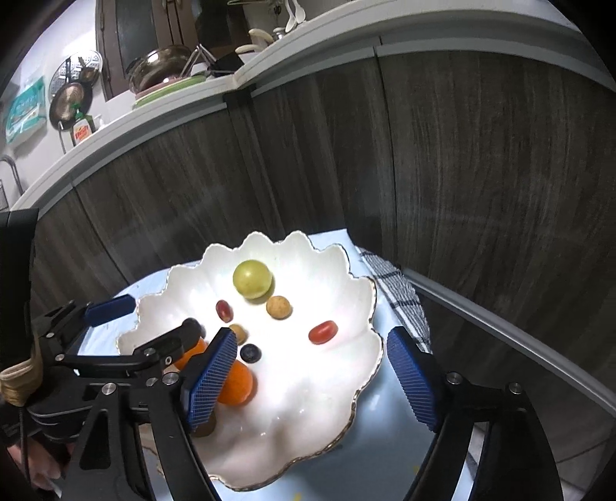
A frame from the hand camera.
Okay, how far behind the checked cloth at 400,293 does the white counter at 162,112 sit? I need it in millimetres. Digits only.
76
Say whether pixel 323,417 sits closer to the lens than pixel 133,242 does. True or false?
true
I'm trying to figure out how much farther back pixel 188,240 is than pixel 409,162. Any idea? I need it in millimetres. Digits only.
271
closer one? pixel 152,279 / pixel 409,262
pixel 409,262
please estimate depth for pixel 158,168
I need it in millimetres. Digits only.
409
